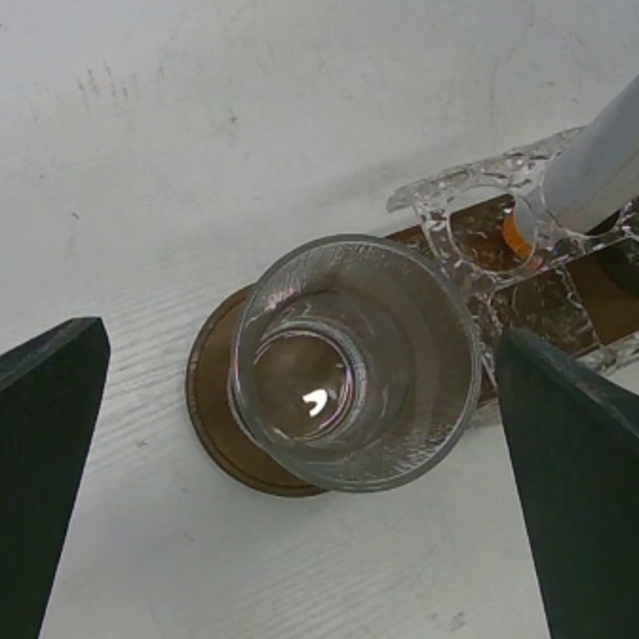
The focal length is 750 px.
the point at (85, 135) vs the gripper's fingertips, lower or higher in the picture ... higher
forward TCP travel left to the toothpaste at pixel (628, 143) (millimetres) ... 108
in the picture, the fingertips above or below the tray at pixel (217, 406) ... above
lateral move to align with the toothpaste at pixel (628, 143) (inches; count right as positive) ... 4.2
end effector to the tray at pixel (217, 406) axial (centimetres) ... 7.5
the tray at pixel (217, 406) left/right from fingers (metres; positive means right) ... -0.042
